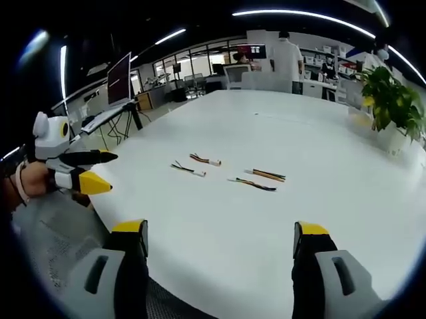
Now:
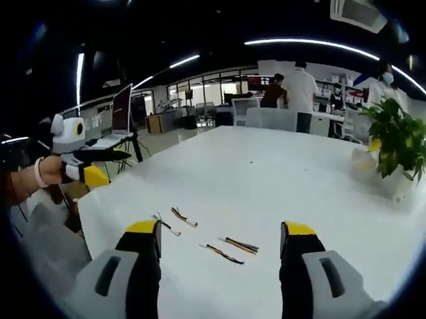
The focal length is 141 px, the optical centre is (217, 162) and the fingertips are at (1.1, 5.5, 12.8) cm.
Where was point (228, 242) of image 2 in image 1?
[256, 173]
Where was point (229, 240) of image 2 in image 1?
[257, 172]
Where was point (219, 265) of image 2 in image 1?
[251, 194]
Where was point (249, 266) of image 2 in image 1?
[281, 192]
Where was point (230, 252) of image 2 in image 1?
[260, 181]
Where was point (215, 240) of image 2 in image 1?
[243, 173]
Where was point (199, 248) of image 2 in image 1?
[228, 183]
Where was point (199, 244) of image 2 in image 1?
[227, 179]
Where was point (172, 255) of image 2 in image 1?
[200, 195]
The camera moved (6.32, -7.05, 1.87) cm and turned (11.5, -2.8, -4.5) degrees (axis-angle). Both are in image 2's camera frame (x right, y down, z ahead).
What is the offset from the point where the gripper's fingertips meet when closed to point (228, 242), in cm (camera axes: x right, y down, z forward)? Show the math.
Match in image 1: (256, 173)
Lens distortion: too large to triangulate
Depth by eye ≈ 23.8 cm
Right of the camera ≈ 2.1 cm
Down from the camera ≈ 15.3 cm
Offset = (right, down, depth) − fingertips = (2.1, 15.3, 23.8) − (1.1, 5.5, 12.8) = (1.0, 9.8, 11.0) cm
Between the fingers? no
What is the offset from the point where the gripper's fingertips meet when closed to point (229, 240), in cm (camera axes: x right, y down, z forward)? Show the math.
Match in image 1: (257, 172)
Lens distortion: too large to triangulate
Depth by eye ≈ 24.1 cm
Right of the camera ≈ 2.2 cm
Down from the camera ≈ 15.2 cm
Offset = (right, down, depth) − fingertips = (2.2, 15.2, 24.1) − (1.1, 5.5, 12.8) = (1.1, 9.7, 11.3) cm
Between the fingers? no
